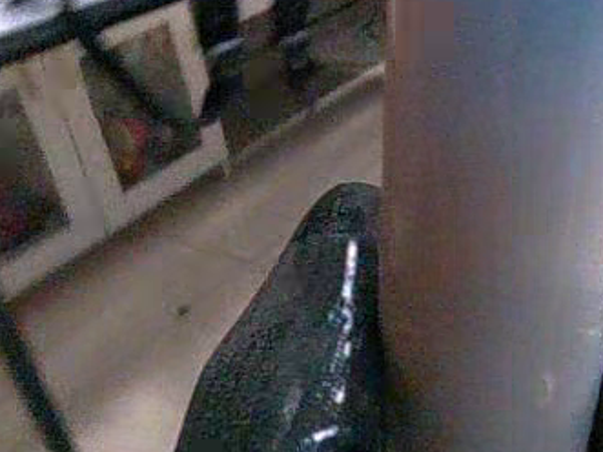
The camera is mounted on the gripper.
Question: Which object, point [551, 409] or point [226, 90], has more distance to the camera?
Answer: Point [226, 90]

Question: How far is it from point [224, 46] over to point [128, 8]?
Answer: 8.6 centimetres

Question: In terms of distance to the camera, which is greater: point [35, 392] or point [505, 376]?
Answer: Point [35, 392]

